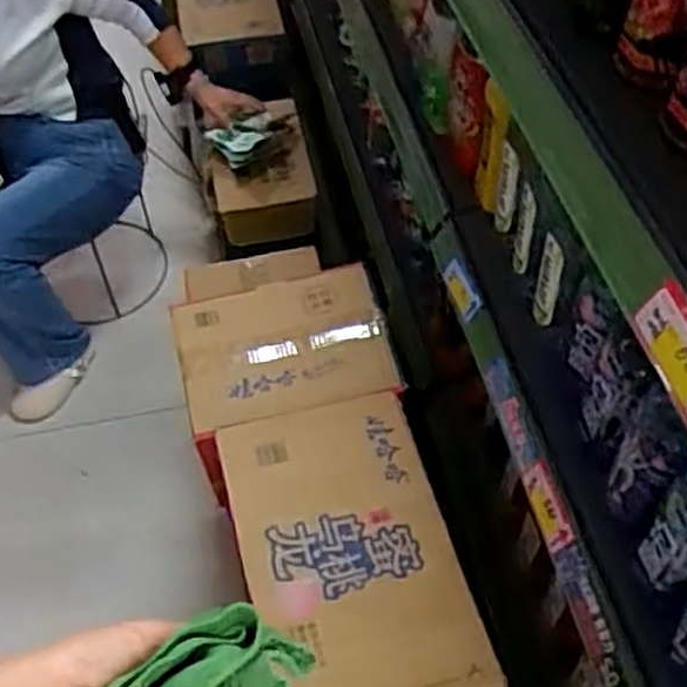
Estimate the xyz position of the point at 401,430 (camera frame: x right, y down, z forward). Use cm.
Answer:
(6.7, 10.2, 100.5)

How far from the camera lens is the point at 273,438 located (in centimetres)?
99.8

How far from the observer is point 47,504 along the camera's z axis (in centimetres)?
170.8

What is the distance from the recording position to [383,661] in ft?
2.782

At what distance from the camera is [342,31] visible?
1651 mm

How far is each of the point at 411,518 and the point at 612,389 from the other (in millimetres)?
293

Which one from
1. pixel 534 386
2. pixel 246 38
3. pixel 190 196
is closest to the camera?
pixel 534 386

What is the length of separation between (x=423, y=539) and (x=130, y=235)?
1.276 meters

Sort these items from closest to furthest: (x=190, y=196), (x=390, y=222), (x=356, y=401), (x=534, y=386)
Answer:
(x=534, y=386), (x=356, y=401), (x=390, y=222), (x=190, y=196)

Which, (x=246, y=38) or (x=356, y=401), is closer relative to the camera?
(x=356, y=401)

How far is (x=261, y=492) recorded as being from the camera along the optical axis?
950 mm

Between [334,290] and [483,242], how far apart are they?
204 millimetres

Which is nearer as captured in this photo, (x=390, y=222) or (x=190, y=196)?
(x=390, y=222)

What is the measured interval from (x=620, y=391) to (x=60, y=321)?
1232mm

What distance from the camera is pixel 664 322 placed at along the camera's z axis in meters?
0.503

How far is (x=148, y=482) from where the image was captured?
5.647 feet

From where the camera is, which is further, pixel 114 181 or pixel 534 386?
pixel 114 181

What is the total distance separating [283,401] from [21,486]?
93.3cm

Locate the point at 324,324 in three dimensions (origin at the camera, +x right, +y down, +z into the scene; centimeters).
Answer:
(-2.4, -2.4, 108.3)

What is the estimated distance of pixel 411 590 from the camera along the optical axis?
0.888 metres

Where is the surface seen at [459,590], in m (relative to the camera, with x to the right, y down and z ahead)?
(0.120, 0.256, 0.887)

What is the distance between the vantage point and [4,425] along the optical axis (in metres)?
1.760

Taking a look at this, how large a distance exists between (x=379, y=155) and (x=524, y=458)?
33.50 inches
